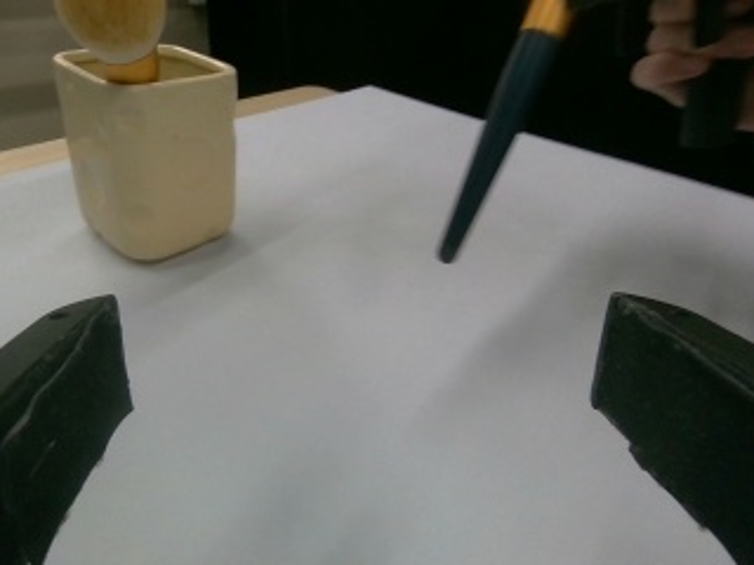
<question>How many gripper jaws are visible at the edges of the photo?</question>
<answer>Two gripper jaws are visible.</answer>
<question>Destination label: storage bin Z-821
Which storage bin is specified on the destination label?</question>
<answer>Z-821</answer>
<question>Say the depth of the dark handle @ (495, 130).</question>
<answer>about 0.207 m</answer>
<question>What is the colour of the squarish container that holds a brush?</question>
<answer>Cream</answer>
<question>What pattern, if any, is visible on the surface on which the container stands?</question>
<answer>Plain, with no pattern</answer>
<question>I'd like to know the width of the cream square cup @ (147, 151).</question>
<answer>about 0.095 m</answer>
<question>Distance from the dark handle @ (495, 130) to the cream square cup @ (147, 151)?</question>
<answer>about 0.172 m</answer>
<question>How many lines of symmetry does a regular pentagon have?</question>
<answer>A regular pentagon has five lines of symmetry.</answer>
